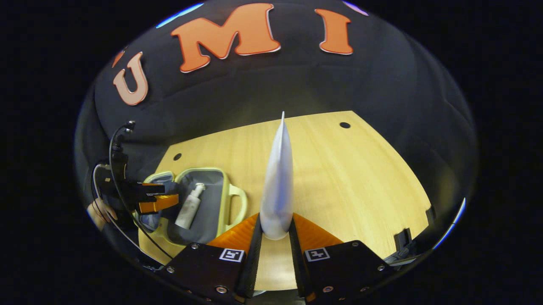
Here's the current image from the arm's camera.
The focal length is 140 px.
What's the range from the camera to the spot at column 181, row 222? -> 28.6 cm
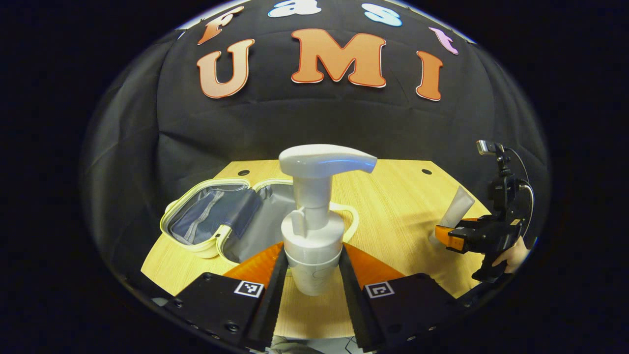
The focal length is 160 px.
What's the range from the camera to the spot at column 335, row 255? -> 10.6 cm
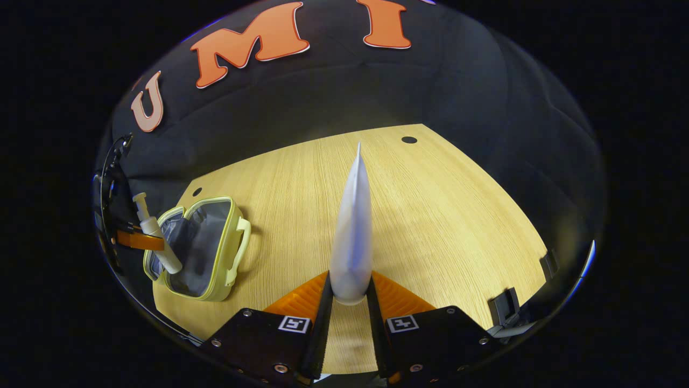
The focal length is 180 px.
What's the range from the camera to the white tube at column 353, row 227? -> 12.0 cm
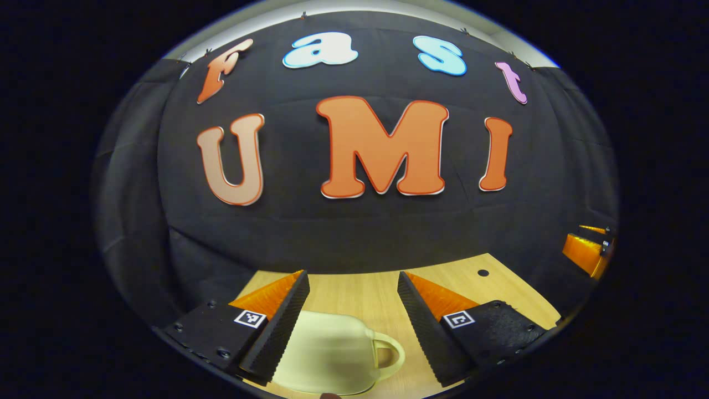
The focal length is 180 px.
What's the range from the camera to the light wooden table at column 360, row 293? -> 52.0 cm
